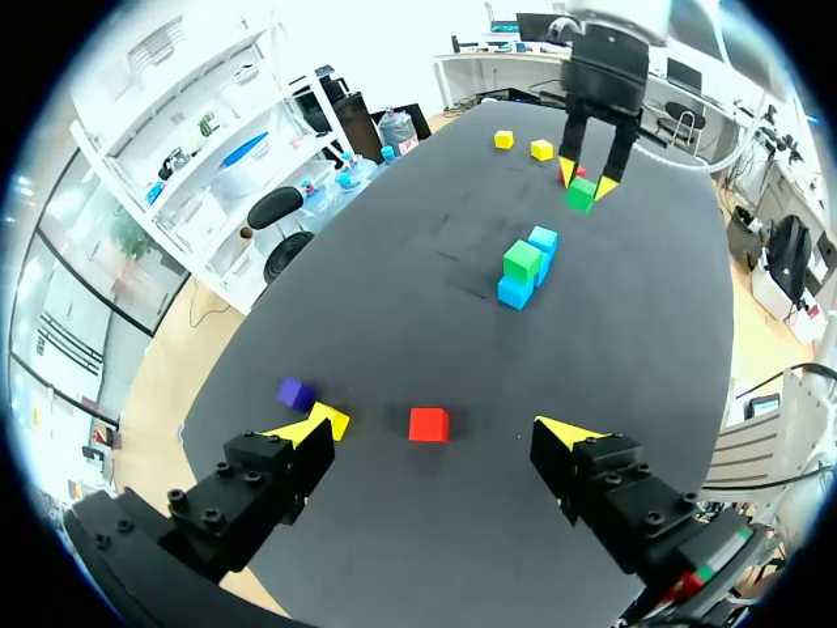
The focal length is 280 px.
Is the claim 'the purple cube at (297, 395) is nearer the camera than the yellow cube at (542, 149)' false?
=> No.
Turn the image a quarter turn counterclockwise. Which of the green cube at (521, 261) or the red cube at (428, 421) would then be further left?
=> The green cube.
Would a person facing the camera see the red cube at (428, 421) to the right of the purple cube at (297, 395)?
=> No.
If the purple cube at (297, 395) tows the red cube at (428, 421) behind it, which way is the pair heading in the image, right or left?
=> Left.
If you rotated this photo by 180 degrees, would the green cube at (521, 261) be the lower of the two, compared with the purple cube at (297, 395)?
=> Yes.
